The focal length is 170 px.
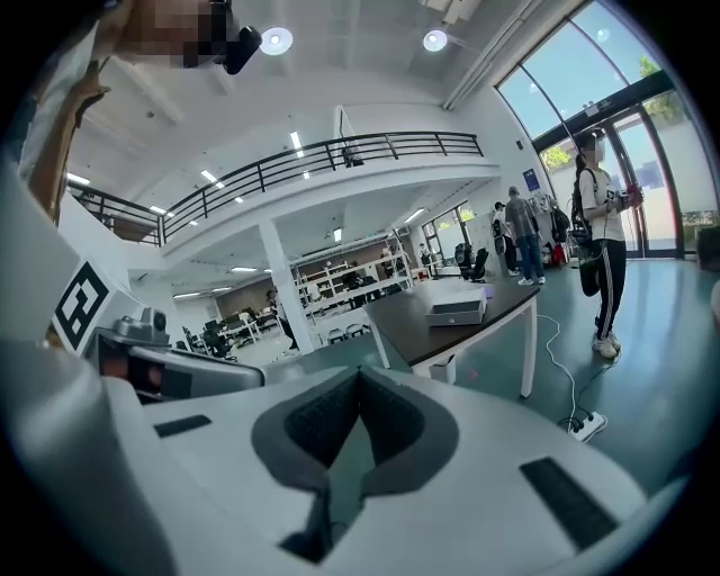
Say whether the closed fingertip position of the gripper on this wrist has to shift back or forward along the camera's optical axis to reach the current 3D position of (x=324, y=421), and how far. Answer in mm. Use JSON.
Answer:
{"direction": "back", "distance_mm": 37}

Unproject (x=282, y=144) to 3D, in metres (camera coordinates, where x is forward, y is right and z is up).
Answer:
(4.110, -2.365, 4.390)

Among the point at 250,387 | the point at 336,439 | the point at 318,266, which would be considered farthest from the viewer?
the point at 318,266

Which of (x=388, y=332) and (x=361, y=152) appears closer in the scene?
(x=388, y=332)

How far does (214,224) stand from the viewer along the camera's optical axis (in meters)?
2.277

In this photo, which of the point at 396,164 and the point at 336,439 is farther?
the point at 396,164

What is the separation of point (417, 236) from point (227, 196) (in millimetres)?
6326

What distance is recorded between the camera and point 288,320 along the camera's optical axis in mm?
2680

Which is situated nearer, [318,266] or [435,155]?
[435,155]

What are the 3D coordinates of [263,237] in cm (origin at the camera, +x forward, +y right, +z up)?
(253.2, -157.0, 78.3)

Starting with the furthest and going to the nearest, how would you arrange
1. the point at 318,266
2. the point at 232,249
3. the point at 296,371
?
the point at 318,266 → the point at 232,249 → the point at 296,371

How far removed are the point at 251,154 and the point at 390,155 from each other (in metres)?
4.478

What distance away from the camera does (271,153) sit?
425.5cm

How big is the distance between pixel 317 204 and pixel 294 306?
1.756 meters

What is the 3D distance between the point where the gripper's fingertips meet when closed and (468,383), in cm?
154.1

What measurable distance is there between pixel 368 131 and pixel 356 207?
6.183ft

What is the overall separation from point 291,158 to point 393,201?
261.8 centimetres

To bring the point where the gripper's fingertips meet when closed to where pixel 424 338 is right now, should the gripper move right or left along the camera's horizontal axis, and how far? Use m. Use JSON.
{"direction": "right", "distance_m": 0.284}

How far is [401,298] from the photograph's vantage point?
1485 mm

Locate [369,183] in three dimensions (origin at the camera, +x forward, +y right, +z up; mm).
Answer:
(2724, 189, 1790)

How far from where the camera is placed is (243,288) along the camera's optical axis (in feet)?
19.004

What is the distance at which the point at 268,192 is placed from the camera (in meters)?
2.398

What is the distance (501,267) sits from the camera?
3.558 metres

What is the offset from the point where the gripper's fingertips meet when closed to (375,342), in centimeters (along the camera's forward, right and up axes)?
(239.7, 25.7, -82.5)

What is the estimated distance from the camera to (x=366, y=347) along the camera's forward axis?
2450 mm

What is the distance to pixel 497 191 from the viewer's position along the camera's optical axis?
3.371 m

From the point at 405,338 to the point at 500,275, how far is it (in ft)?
14.827
